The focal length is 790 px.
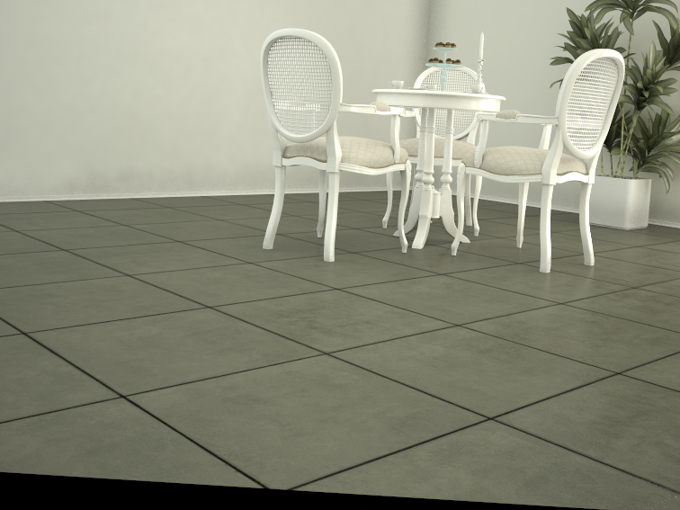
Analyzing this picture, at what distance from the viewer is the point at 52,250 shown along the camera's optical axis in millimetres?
3607

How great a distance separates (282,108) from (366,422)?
2239 mm

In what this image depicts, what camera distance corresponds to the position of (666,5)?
568cm

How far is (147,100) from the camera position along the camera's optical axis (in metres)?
5.67

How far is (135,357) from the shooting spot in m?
2.19

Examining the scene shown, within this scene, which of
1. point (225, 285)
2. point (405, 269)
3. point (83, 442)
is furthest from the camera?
point (405, 269)

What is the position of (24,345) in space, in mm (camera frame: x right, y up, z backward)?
(-859, -244, -2236)

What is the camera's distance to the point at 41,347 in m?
2.23

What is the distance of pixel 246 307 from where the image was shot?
110 inches

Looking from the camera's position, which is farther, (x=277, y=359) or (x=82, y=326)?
(x=82, y=326)

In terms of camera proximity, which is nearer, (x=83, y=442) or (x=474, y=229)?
(x=83, y=442)

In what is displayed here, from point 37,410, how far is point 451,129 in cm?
302

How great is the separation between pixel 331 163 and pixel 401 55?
3.94 meters

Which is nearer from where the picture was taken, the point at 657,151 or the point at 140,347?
the point at 140,347

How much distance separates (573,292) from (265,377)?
5.56 feet

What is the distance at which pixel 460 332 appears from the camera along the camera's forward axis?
2.61 metres

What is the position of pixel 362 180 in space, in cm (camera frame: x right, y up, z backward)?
(21, 68, -721)

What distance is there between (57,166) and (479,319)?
3581mm

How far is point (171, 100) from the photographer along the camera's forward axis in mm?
5796

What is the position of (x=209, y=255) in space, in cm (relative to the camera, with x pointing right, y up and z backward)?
(-60, 0, -368)

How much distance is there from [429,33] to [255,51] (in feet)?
6.68

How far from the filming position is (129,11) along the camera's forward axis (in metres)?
5.45

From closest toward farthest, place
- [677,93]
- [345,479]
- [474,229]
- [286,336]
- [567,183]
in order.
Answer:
[345,479], [286,336], [474,229], [677,93], [567,183]
